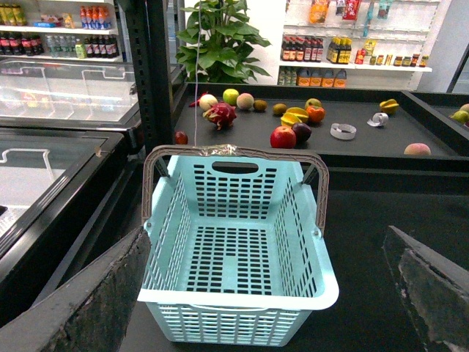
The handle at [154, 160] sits 15 inches from the gripper's fingertips.
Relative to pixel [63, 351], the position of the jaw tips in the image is higher.
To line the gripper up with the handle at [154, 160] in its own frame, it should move 5 inches to the left and 5 inches down.
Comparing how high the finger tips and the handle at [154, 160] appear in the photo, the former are lower.
